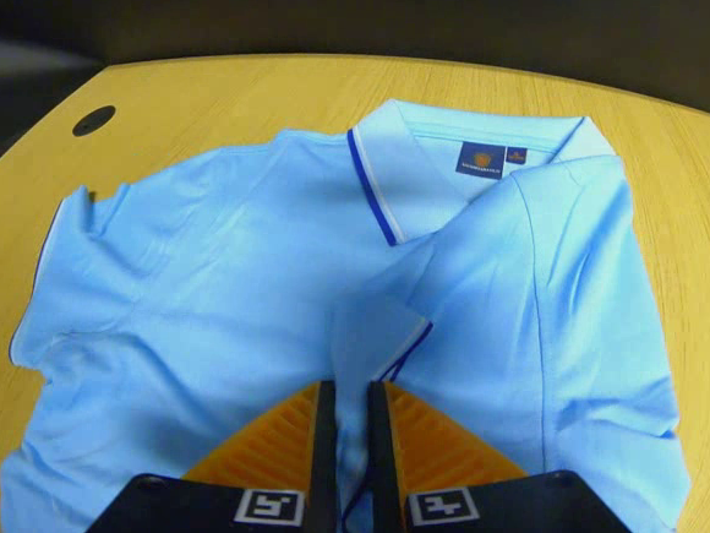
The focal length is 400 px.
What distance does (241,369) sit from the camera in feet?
0.522

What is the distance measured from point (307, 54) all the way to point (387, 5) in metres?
0.105

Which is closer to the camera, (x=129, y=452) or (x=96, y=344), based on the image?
(x=129, y=452)

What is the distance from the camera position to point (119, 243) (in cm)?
20.6

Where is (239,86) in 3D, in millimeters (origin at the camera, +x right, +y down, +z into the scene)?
(-101, -174, 293)

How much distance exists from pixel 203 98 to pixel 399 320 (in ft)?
0.893

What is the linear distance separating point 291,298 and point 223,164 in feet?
0.397

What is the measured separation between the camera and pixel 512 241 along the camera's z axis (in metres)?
0.168

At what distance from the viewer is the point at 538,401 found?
0.425 ft

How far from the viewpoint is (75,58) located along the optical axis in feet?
1.070

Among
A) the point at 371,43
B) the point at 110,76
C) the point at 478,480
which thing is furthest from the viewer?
the point at 110,76

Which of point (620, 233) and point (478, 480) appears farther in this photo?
point (620, 233)

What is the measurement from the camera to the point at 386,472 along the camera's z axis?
0.293 ft

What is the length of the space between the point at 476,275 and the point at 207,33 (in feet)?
1.124

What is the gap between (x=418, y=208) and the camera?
199 millimetres

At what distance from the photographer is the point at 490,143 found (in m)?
0.222

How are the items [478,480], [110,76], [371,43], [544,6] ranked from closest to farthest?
[478,480], [544,6], [371,43], [110,76]

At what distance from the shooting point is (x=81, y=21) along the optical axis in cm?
25.8

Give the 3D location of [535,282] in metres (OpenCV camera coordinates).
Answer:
(0.079, 0.010, 0.159)

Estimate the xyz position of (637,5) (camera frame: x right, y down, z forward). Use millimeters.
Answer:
(202, -194, 156)

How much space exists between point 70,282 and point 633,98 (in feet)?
1.460
